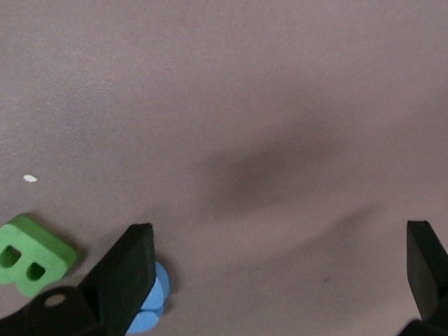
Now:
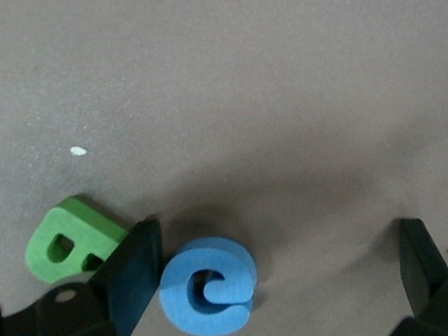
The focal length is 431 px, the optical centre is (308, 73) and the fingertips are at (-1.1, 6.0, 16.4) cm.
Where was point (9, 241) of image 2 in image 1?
out of view
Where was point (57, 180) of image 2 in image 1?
[10, 201]
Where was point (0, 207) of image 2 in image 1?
out of view
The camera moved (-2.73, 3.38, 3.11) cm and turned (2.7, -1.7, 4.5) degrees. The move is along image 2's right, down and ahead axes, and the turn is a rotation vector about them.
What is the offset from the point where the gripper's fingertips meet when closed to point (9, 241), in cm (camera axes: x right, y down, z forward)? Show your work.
Match in image 1: out of view, so can't triangulate
Depth by eye ≈ 14.8 cm
Right of the camera = (x − centre x) × depth ÷ focal length = (9 − 308) × 14.8 ÷ 431 = -10.3 cm
Down from the camera = (y − centre y) × depth ÷ focal length = (241 − 73) × 14.8 ÷ 431 = 5.8 cm
Offset = (right, down, depth) − fingertips = (-10.3, 5.8, 14.8) − (-1.1, 6.0, 16.4) = (-9.2, -0.2, -1.6) cm
Would the fingertips close on that exact spot? no
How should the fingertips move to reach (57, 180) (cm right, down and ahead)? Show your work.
Match in image 1: (10, 201)
Lens distortion: small
Without the rotation = (10, 201) rotated by (-2.7, 1.7, -4.5) degrees = (35, 243)
Shift in y = 243 − 180 = 63 px
Pixels from centre = 243 − 73 = 170 px
Depth = (focal length × move down − pixels from centre × move ahead) ÷ shift = (431 × 3.38 − 170 × 3.11) ÷ 63 = (1456.78 − 528.7) ÷ 63 = 928.08 ÷ 63 = 14.7 cm
Right of the camera ≈ -8.7 cm
Down from the camera ≈ 3.7 cm
Offset = (right, down, depth) − fingertips = (-8.7, 3.7, 14.7) − (-1.1, 6.0, 16.4) = (-7.6, -2.3, -1.7) cm
Would the fingertips close on that exact spot? no
